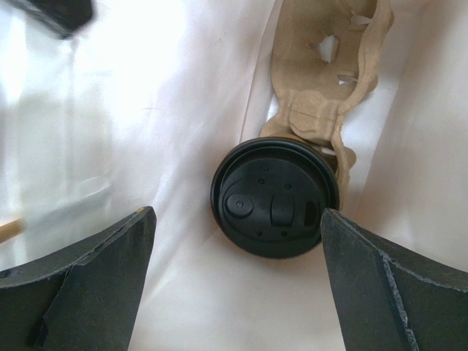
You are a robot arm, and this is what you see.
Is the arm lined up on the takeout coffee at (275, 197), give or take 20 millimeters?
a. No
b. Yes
a.
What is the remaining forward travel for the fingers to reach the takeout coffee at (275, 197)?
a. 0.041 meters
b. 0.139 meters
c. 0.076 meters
a.
